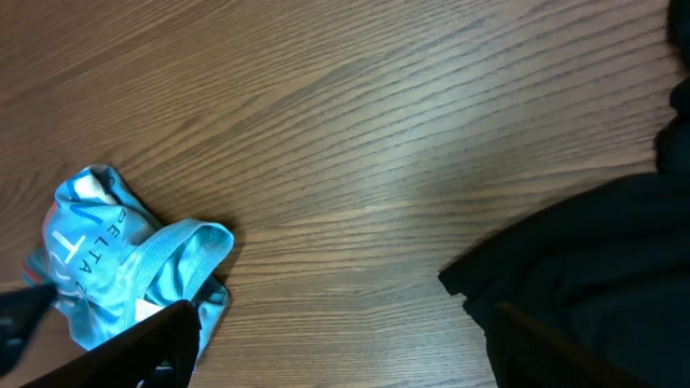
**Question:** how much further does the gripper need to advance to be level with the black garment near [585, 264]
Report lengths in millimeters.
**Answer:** 132mm

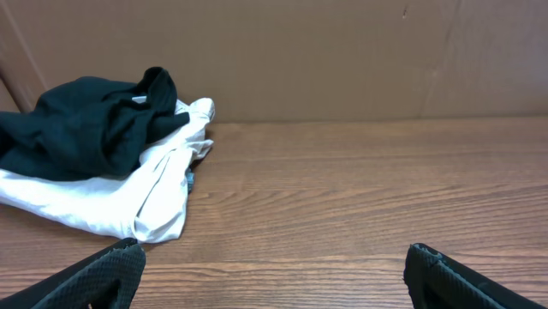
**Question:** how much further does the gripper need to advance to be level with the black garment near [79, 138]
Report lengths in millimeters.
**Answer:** 208mm

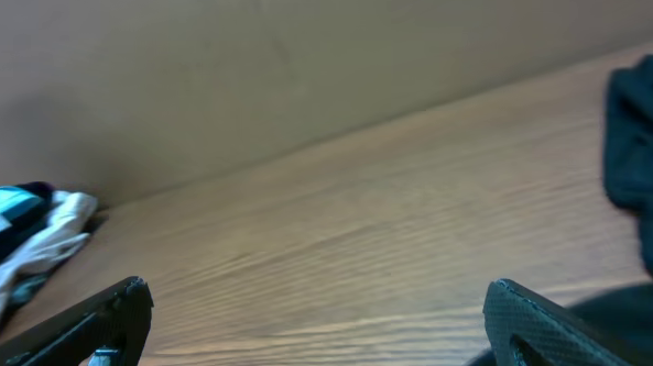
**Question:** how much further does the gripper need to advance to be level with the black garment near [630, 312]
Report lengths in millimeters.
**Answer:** 90mm

